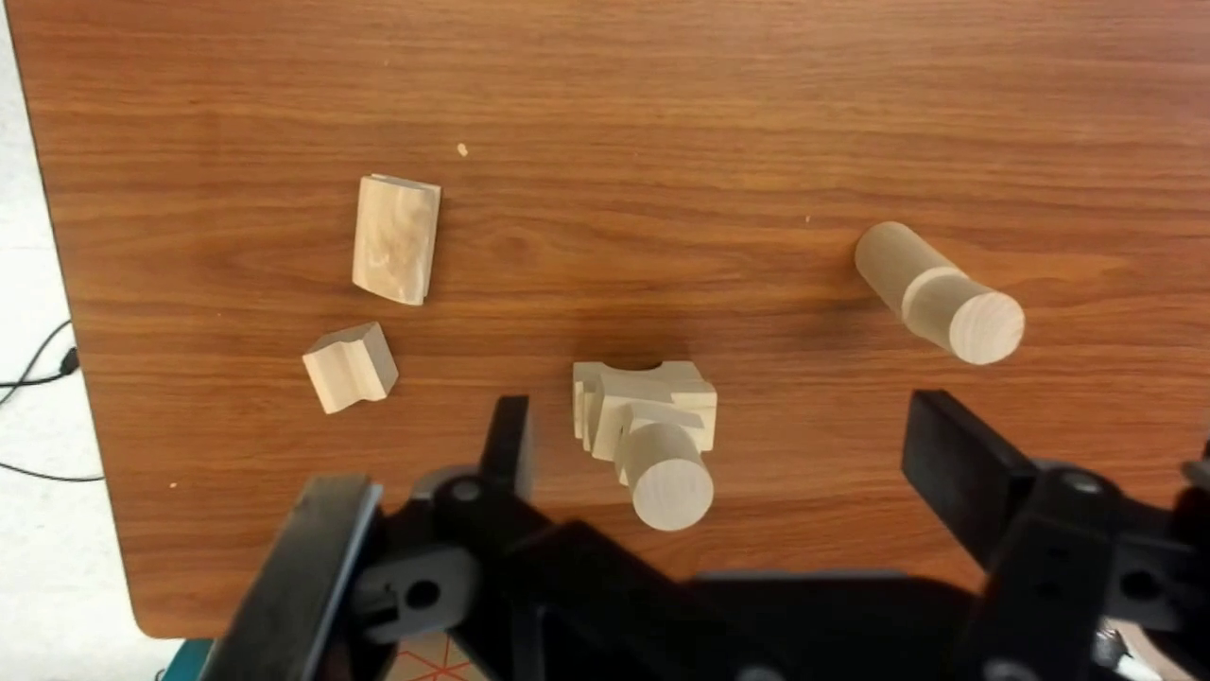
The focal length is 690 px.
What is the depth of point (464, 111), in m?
0.32
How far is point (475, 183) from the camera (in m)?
0.33
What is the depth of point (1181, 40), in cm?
32.2
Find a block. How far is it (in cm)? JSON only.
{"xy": [351, 362], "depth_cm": 32.3}
